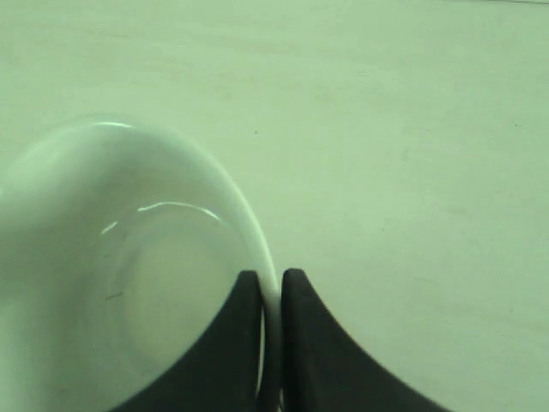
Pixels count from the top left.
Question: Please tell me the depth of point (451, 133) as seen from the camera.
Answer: approx. 12.8 in

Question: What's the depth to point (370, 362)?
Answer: approx. 2.9 in

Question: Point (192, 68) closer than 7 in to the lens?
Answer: nope

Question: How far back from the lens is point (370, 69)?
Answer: approx. 13.8 in

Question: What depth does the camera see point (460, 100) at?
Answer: approx. 12.9 in

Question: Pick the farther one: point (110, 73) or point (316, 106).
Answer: point (110, 73)

